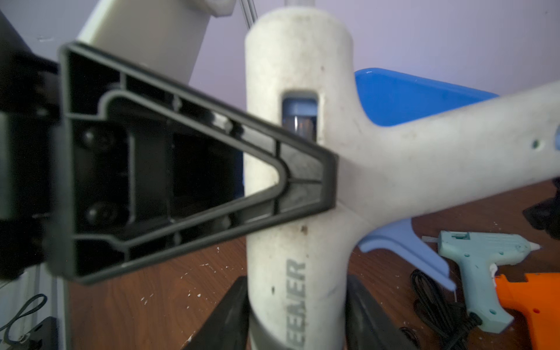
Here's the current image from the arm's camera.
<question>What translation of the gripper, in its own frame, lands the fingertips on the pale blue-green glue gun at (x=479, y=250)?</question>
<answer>23.4 centimeters to the right / 10.2 centimeters down / 12.2 centimeters forward</answer>
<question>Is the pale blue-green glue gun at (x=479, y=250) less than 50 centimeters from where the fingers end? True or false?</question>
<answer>True</answer>
